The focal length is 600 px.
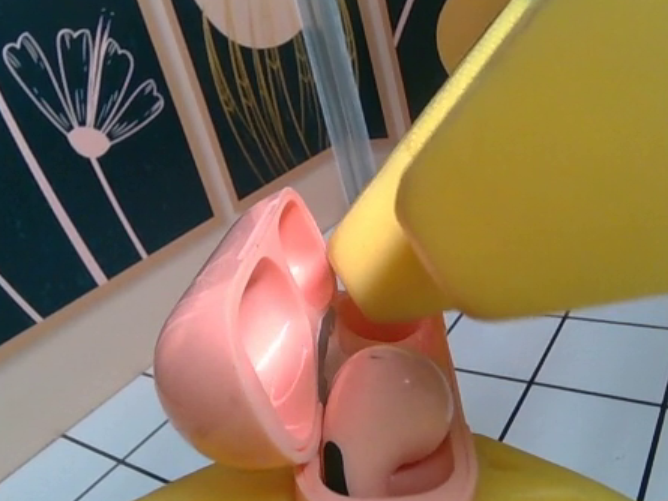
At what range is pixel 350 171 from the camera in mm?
923

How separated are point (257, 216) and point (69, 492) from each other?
0.514m

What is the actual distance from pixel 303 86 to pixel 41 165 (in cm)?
39.8

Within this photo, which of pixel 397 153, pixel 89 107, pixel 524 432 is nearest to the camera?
pixel 397 153

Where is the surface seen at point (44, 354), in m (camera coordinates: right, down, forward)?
(-0.275, 0.099, 0.574)

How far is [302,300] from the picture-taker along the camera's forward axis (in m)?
0.086

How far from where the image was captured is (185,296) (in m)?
0.067

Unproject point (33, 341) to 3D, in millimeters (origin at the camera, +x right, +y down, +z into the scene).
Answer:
(-281, 85, 566)

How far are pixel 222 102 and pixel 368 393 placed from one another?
2.323ft

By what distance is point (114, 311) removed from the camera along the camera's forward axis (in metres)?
0.630

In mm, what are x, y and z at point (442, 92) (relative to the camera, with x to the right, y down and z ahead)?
(19, -27, 102)

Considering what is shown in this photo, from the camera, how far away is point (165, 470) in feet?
1.643

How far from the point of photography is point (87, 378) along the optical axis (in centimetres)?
60.8

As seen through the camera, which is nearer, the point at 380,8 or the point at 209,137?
the point at 209,137

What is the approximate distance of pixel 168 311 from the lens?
0.682 m

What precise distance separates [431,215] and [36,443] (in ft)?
2.042

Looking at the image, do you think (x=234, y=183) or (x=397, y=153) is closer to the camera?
(x=397, y=153)

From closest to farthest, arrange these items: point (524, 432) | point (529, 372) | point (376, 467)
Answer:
point (376, 467)
point (524, 432)
point (529, 372)

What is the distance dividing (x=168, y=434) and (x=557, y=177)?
0.554m

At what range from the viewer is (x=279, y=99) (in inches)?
31.95

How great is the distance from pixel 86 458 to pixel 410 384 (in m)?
0.556

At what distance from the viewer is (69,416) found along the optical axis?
0.596m

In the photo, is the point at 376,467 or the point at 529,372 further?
the point at 529,372
